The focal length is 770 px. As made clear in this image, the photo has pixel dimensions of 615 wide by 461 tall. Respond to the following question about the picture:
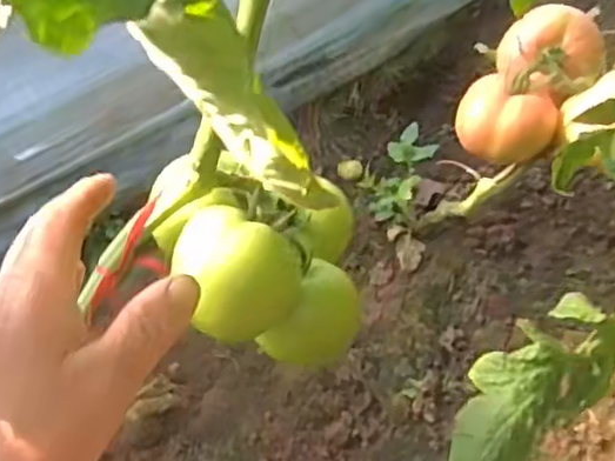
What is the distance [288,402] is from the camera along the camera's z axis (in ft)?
2.759

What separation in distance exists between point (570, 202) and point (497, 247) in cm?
13.7

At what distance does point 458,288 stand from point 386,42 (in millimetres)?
334

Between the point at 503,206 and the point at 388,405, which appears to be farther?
the point at 503,206

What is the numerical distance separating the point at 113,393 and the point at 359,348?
0.628 m

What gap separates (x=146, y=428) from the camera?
0.808 m

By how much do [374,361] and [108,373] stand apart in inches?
24.65

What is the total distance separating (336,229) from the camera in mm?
530

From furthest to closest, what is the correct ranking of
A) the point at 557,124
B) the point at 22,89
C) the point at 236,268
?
the point at 22,89
the point at 557,124
the point at 236,268

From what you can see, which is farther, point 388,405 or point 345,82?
point 345,82

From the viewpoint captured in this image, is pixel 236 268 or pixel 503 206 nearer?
pixel 236 268

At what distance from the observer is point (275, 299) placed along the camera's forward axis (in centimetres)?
42.9

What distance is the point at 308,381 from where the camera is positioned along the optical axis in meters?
0.854

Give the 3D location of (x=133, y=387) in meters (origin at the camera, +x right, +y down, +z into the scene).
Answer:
(-0.061, 0.055, 0.270)

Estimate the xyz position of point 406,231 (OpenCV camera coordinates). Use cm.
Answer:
(12.1, 0.1, 95.1)

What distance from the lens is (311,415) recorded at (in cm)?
83.2

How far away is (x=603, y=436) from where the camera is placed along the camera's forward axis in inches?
32.10

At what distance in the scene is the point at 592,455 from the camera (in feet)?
2.591

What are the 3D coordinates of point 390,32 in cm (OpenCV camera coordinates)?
(10.8, -25.7, 100.7)

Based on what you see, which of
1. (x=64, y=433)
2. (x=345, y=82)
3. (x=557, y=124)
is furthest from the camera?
(x=345, y=82)

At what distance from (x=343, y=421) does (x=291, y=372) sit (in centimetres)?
8.1

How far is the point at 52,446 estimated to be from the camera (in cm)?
24.8

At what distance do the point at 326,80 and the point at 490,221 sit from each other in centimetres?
27.0
